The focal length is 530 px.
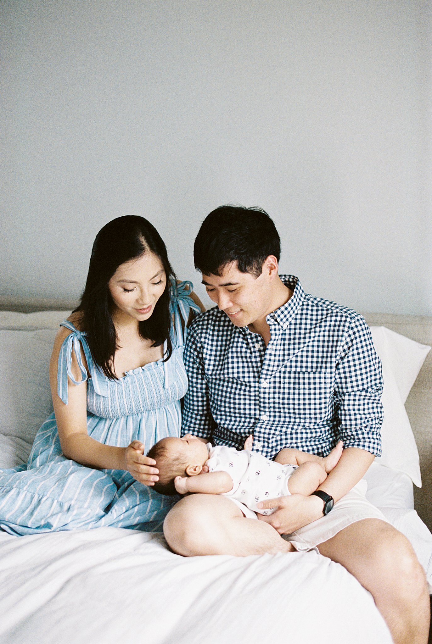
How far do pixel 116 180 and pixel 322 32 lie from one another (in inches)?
40.1

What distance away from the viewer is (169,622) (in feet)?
3.14

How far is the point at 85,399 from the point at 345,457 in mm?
764

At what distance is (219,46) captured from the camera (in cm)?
213

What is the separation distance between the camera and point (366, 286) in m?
2.10

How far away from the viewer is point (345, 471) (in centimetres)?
142

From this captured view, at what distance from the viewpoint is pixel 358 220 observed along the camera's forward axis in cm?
206

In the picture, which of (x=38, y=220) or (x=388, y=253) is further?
(x=38, y=220)

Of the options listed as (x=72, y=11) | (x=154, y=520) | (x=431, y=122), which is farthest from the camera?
(x=72, y=11)

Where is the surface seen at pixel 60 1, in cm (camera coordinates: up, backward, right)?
(140, -231, -68)

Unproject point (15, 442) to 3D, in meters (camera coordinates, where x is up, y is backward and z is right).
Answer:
(-0.40, -1.76, -0.67)

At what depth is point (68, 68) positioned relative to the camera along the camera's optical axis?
2.33m

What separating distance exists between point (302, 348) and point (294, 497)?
1.37ft

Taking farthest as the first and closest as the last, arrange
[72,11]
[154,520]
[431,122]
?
[72,11]
[431,122]
[154,520]

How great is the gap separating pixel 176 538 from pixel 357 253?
134cm

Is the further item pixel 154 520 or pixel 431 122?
pixel 431 122

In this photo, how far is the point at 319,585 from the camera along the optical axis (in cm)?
105

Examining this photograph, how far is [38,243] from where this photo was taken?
2.49 metres

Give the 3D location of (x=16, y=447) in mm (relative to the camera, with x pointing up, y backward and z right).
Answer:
(-412, -1734, -653)

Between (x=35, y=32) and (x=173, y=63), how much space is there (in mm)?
682

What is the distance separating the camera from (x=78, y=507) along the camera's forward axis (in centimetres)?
133

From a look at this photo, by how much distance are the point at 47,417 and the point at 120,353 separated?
46 centimetres

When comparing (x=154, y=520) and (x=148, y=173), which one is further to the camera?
(x=148, y=173)
